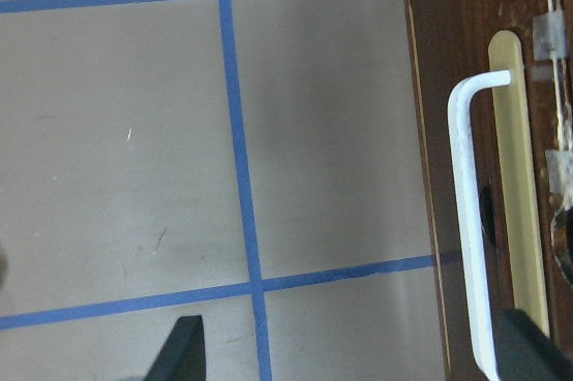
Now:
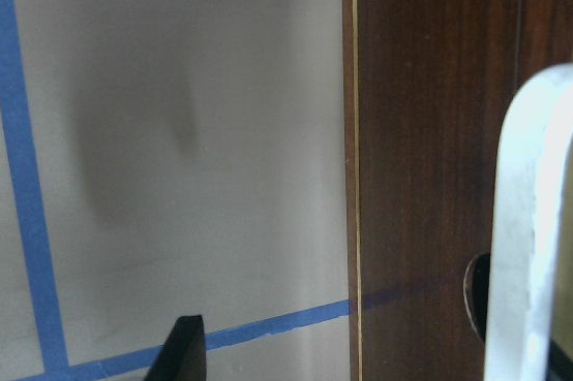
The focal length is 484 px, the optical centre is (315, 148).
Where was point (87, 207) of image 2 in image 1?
[266, 181]
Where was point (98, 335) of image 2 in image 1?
[272, 259]
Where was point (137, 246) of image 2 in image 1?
[293, 206]
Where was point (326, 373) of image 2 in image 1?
[420, 308]
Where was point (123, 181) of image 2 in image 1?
[285, 166]
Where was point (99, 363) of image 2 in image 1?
[273, 278]
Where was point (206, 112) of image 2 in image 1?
[330, 125]
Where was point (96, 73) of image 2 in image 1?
[270, 106]
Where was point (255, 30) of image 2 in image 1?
[357, 75]
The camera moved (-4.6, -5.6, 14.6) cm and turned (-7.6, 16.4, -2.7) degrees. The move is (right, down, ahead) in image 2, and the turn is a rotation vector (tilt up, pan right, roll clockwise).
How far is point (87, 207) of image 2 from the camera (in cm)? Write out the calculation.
Same point in image 1: (266, 181)
Lens distortion: small
With the camera's turn undone = (266, 181) rotated by (7.6, -16.4, 2.7) degrees = (117, 110)
Parallax in y = 110 - 207 = -97 px
Pixels from centre = 110 - 148 = -38 px
Depth = (focal length * move down - pixels from centre * move ahead) / parallax = (484 * (-5.6) - (-38) * 14.6) / (-97) = (-2710.4 - (-554.8)) / (-97) = -2155.6 / (-97) = 22.2 cm
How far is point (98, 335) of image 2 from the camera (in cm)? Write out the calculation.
Same point in image 1: (272, 259)
Lens distortion: small
With the camera's turn undone = (272, 259) rotated by (7.6, -16.4, 2.7) degrees = (123, 192)
Parallax in y = 192 - 335 = -143 px
Pixels from centre = 192 - 148 = 44 px
Depth = (focal length * move down - pixels from centre * move ahead) / parallax = (484 * (-5.6) - 44 * 14.6) / (-143) = (-2710.4 - 642.4) / (-143) = -3352.8 / (-143) = 23.4 cm
